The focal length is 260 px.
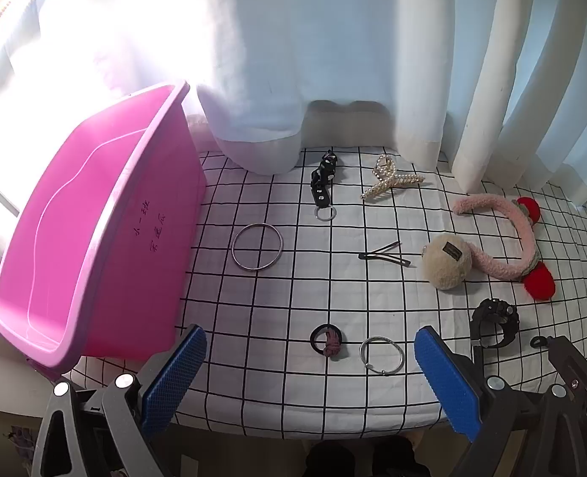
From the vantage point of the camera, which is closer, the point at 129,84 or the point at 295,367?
the point at 295,367

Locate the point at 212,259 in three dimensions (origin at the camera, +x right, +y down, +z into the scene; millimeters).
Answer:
(-114, 29, 354)

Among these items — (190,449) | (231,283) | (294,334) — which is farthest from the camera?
(190,449)

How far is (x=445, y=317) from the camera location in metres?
0.28

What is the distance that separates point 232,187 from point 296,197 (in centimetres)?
11.1

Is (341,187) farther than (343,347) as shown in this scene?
Yes

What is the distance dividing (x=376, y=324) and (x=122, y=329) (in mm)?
278

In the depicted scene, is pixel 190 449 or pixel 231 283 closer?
pixel 231 283

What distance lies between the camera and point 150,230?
24.6 cm

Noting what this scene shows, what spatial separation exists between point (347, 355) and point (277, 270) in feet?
0.46

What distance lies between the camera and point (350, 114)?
0.39m

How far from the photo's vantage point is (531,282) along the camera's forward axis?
10.23 inches

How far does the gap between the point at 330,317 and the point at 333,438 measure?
153mm

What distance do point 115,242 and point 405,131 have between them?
406 millimetres

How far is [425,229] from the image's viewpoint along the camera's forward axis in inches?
13.57

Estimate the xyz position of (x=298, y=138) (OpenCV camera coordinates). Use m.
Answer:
(0.006, -0.156, 0.385)

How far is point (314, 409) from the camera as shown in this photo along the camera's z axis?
246 millimetres

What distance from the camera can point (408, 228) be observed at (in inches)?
13.70

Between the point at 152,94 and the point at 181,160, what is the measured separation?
119mm

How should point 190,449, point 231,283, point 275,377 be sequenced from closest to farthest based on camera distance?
point 275,377, point 231,283, point 190,449

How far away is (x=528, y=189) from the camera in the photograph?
36.7 cm

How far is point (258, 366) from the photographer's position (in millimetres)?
277

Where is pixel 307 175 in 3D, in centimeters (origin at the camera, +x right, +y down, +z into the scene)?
(2.2, -10.2, 41.4)
